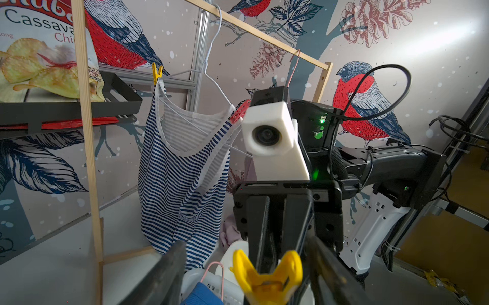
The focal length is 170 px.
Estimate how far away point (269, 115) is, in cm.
12.1
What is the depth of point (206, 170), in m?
0.396
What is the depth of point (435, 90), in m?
0.566
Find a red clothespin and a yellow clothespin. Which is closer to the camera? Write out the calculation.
Red clothespin: pixel (235, 118), depth ≈ 33.9 cm
Yellow clothespin: pixel (267, 289), depth ≈ 8.1 cm
Depths: 8.1 < 33.9
Closer to the camera: yellow clothespin
